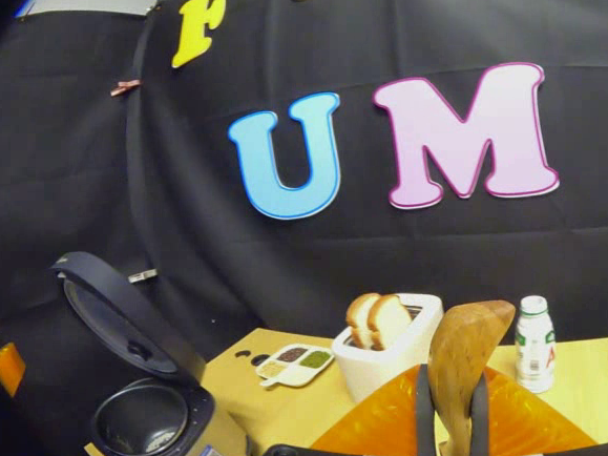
What distance separates the surface at column 275, row 21 from the surface at column 599, row 26?
(A) 42.1 centimeters (B) 148.2 centimeters (C) 78.9 centimeters (D) 22.4 centimeters
Answer: C
Which has the larger distance to the camera, the surface at column 275, row 21 or the surface at column 567, row 218?
(A) the surface at column 567, row 218 (B) the surface at column 275, row 21
Answer: B
Find the depth of the surface at column 349, row 429.
(A) 8.8 centimeters (B) 13.3 centimeters
Answer: A
Measure the straight-line distance from the surface at column 386, row 9 to the surface at column 567, row 218.
(A) 110.6 centimeters (B) 67.4 centimeters (C) 181.5 centimeters (D) 41.1 centimeters
Answer: B
camera to the surface at column 363, row 127 distance pls
(A) 69.5 centimeters (B) 98.2 centimeters (C) 49.2 centimeters
Answer: A
how far away is the surface at column 599, row 26 from the camera in this shot
(A) 59.0 centimeters (B) 37.4 centimeters (C) 23.7 centimeters
Answer: B
distance from camera to the surface at column 386, row 9?
(A) 60.8 centimeters (B) 42.1 centimeters
Answer: A
Please report the distance between the lens and the surface at column 596, row 430.
(A) 6.6 centimeters (B) 12.8 centimeters (C) 24.8 centimeters (D) 48.1 centimeters
Answer: C
